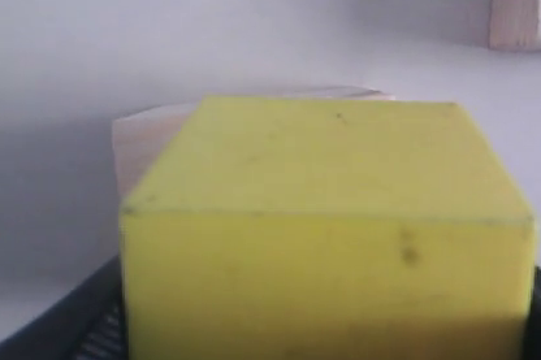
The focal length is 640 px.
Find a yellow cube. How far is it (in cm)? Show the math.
Location: (330, 252)
Edges: (125, 280), (532, 280)
Size in pixels = 532 − 125 = 407 px
Physical size ≈ 5.2 cm
Distance from the camera = focal length × physical size ÷ size in pixels = 640 × 5.2 ÷ 407 = 8.2 cm
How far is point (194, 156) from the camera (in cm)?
9.5
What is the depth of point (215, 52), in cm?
25.6
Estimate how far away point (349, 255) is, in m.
0.079
